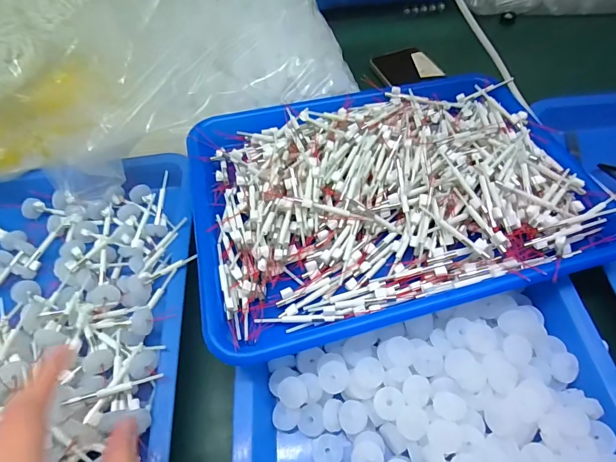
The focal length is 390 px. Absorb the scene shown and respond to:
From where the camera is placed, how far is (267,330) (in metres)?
0.287

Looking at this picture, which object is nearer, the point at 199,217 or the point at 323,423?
the point at 323,423

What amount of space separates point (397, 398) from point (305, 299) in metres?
0.094

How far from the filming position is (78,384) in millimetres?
296

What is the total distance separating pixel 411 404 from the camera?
260 millimetres

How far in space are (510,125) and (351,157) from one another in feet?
0.536

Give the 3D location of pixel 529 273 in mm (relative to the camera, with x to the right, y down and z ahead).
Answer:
(160, 30, 274)

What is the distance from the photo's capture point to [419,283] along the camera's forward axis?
0.290 m

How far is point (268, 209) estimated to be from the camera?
1.050 feet

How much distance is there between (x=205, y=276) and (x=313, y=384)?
0.110 metres

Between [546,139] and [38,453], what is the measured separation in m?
0.419

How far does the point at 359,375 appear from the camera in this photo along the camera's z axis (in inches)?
10.65

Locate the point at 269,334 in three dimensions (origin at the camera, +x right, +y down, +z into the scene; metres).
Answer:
(-0.027, 0.074, 0.286)

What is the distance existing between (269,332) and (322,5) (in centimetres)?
53.7

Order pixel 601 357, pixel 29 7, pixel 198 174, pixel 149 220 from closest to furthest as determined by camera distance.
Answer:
pixel 601 357 → pixel 198 174 → pixel 149 220 → pixel 29 7

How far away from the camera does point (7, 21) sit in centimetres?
42.6

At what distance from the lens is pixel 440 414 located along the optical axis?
0.828 feet

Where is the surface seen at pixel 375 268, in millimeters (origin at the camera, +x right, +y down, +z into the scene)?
(53, 29, 306)

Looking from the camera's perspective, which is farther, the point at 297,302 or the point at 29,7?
the point at 29,7

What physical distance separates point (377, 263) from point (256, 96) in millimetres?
220

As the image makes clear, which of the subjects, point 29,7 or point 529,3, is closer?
point 29,7

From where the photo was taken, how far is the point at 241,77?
0.423 metres

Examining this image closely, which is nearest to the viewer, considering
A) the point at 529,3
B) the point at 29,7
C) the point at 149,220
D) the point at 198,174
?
the point at 198,174
